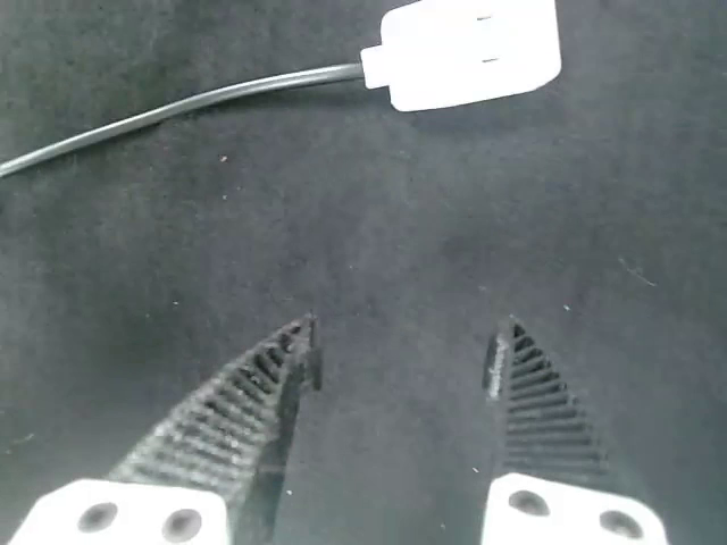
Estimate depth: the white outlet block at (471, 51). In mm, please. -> 153mm
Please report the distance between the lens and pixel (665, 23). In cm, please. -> 16.5cm
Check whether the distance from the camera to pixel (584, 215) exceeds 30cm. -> no
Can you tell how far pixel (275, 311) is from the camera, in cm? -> 18.1cm
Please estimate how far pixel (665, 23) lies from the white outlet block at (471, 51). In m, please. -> 0.067m
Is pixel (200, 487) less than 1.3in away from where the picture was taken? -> no
